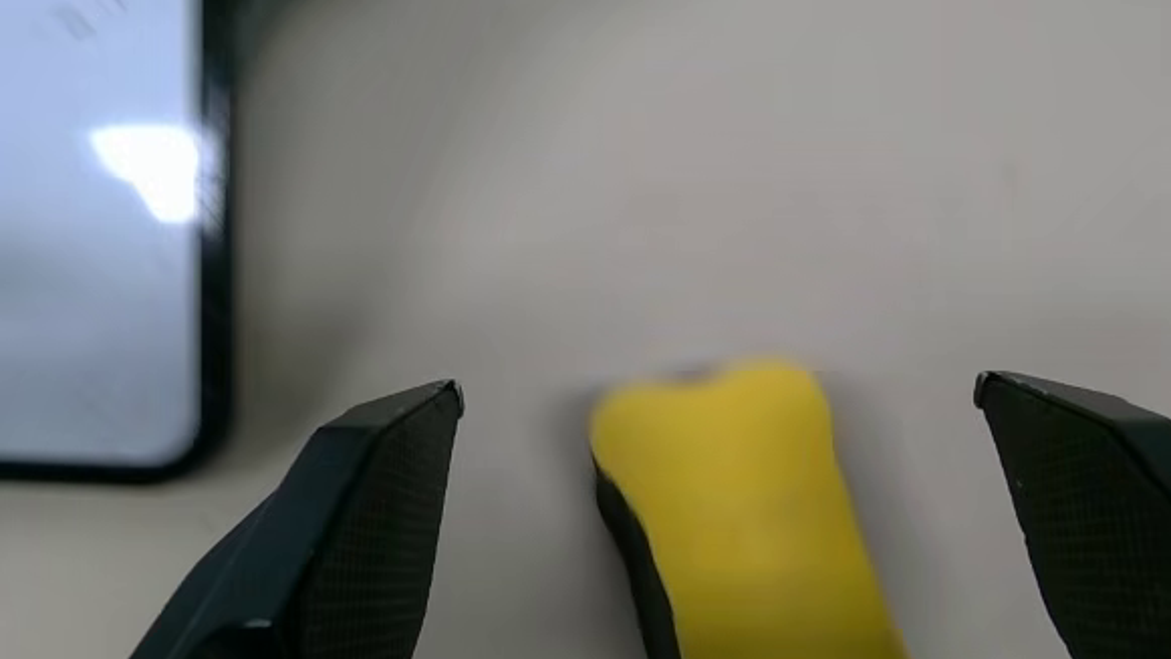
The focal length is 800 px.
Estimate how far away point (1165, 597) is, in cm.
6.9
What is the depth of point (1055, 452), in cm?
8.6
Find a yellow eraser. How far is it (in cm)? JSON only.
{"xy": [776, 581], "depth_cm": 12.5}
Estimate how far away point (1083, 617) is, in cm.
8.2
